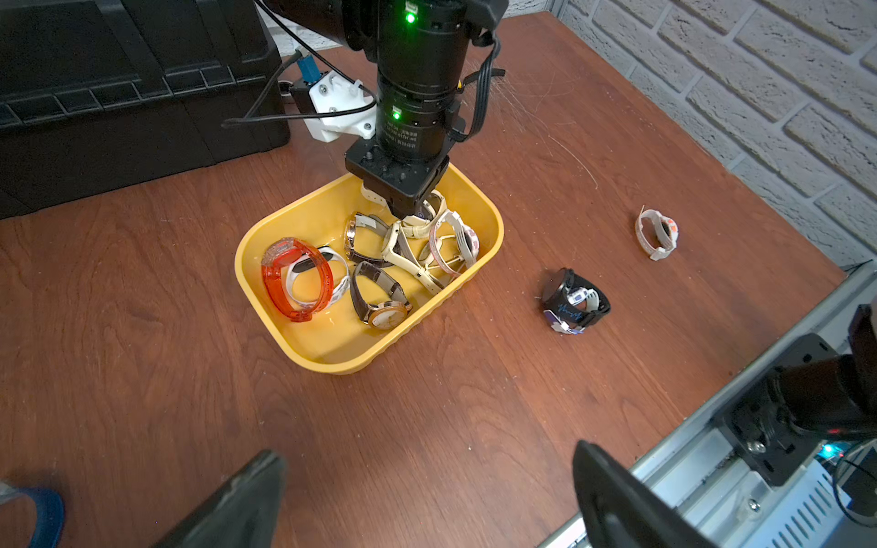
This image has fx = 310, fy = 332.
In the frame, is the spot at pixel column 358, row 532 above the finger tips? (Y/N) N
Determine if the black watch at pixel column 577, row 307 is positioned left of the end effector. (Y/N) N
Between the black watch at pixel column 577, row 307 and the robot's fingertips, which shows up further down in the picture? the robot's fingertips
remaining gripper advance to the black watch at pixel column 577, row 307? 21.5 centimetres
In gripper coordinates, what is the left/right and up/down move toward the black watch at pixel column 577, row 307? right by 15.2 centimetres, then down by 8.5 centimetres
